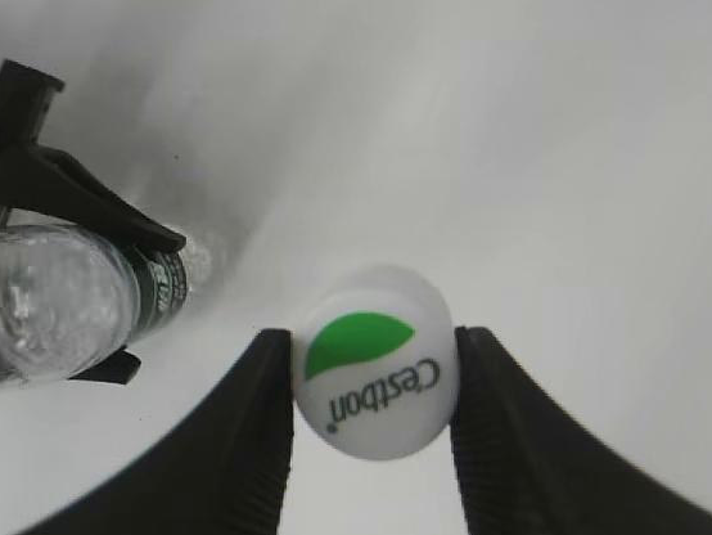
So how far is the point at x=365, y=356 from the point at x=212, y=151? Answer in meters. 0.25 m
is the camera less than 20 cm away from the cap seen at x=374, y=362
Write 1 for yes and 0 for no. 1
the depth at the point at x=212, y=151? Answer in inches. 13 in
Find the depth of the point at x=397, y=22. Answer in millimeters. 310 mm
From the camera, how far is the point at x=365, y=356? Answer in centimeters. 11 cm
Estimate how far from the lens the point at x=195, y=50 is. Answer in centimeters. 33 cm
